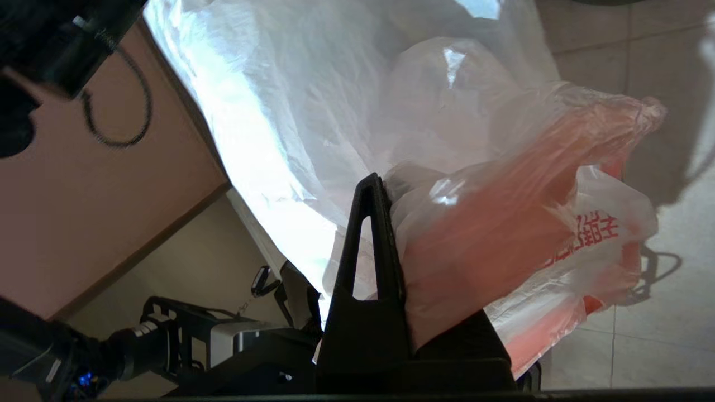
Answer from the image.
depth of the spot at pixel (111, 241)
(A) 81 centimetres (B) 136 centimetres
(A)
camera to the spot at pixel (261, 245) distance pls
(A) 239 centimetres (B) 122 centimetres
(B)
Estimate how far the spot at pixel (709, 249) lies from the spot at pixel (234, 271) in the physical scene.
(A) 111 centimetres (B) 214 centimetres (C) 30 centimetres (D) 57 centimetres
(A)
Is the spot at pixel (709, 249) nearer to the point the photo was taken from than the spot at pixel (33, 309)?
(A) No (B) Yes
(B)
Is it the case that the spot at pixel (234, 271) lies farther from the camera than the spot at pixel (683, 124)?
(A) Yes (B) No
(A)
